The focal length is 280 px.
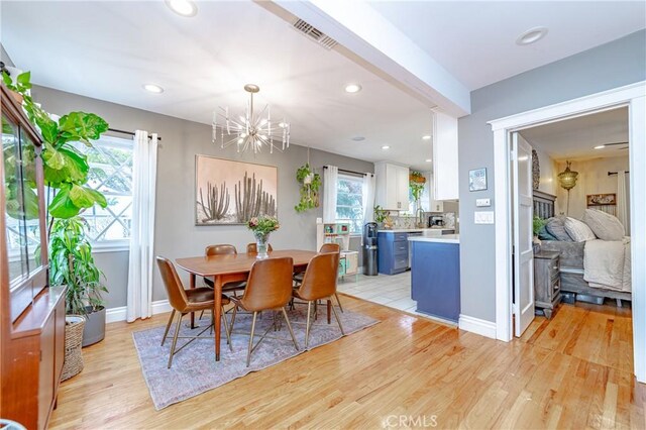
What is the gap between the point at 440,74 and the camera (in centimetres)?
236

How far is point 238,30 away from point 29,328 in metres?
1.97

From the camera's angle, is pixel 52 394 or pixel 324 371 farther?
pixel 324 371

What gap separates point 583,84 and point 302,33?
2.16 metres

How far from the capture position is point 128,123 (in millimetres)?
3180

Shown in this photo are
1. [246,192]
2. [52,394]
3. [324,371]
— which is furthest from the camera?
[246,192]

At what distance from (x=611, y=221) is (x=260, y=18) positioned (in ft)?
16.4

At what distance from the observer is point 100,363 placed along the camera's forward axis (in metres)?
2.15

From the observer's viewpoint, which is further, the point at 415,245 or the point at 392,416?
the point at 415,245

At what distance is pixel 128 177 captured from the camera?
3264 millimetres

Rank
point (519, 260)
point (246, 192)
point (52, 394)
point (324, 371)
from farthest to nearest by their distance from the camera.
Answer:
point (246, 192) → point (519, 260) → point (324, 371) → point (52, 394)

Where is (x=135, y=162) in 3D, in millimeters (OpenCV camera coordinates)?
(-2103, -595, 3129)

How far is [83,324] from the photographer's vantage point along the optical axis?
2088 mm

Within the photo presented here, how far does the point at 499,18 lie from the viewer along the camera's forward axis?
1.81 metres

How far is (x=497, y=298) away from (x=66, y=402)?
329cm

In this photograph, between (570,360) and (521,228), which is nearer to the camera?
(570,360)

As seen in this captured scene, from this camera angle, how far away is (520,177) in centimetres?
270

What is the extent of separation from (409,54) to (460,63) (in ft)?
1.95

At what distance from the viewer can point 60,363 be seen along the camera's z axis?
5.27 feet

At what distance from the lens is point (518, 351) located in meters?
2.32

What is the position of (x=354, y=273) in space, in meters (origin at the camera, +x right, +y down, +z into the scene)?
(0.58, 1.05, 5.06)

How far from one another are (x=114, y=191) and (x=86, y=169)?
1196 millimetres

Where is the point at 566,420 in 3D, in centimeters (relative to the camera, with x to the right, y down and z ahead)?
(134, 113, 153)
